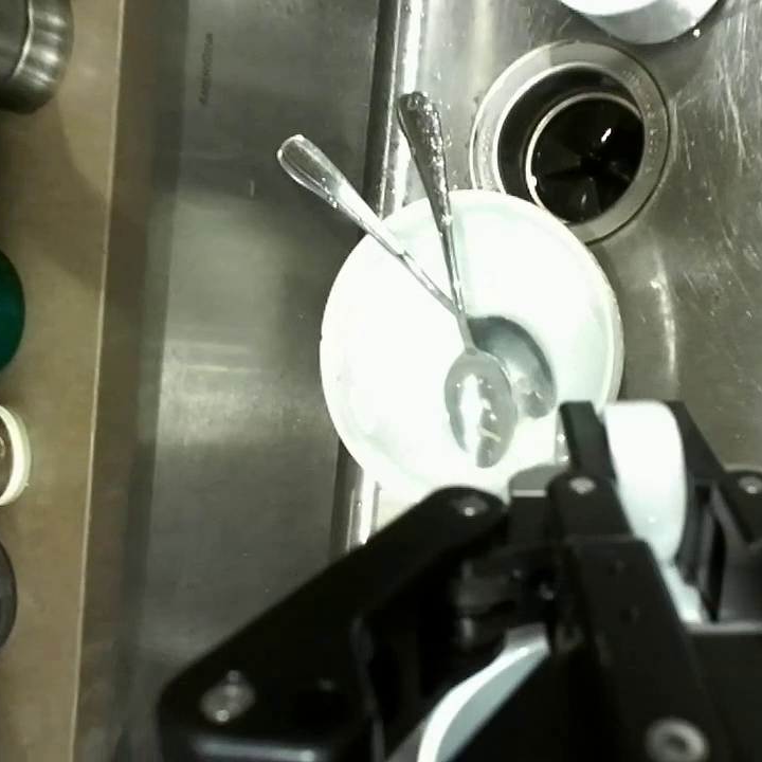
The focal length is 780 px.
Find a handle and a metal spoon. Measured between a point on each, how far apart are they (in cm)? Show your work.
Handle: pixel (302, 160), depth ≈ 40.1 cm
Metal spoon: pixel (476, 389), depth ≈ 42.0 cm
Offset across the image ≈ 14.9 cm
Depth offset = 42.0 - 40.1 = 1.9 cm
Distance = √(offset across the image² + depth offset²) = √(14.9² + 1.9²) = 15.0 cm
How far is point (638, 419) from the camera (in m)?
0.151
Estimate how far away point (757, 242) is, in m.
0.399
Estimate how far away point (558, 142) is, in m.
0.455
